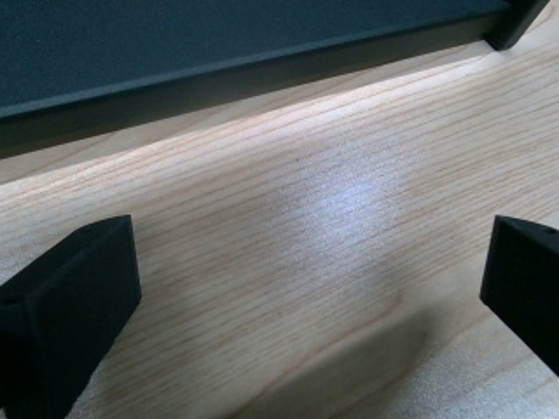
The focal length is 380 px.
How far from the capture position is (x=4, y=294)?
0.199 feet

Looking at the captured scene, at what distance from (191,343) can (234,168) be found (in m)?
0.07

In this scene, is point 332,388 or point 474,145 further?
point 474,145

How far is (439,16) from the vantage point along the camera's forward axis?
0.19 metres

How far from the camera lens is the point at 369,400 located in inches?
4.47

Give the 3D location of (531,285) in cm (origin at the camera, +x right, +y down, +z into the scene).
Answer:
(5.5, 1.7, 8.4)

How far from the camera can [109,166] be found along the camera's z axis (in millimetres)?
138

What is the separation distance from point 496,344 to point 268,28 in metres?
0.15

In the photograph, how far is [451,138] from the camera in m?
0.17

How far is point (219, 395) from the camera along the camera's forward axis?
0.11 metres

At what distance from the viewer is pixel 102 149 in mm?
141

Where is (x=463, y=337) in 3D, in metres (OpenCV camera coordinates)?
(0.062, 0.043, 0.128)

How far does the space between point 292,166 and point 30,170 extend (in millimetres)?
95

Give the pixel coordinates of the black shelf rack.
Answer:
(165, 60)

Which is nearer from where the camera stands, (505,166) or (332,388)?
(332,388)

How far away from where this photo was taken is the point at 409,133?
6.72 inches

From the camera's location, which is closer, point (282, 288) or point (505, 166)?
point (282, 288)

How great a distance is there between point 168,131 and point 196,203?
3.4cm
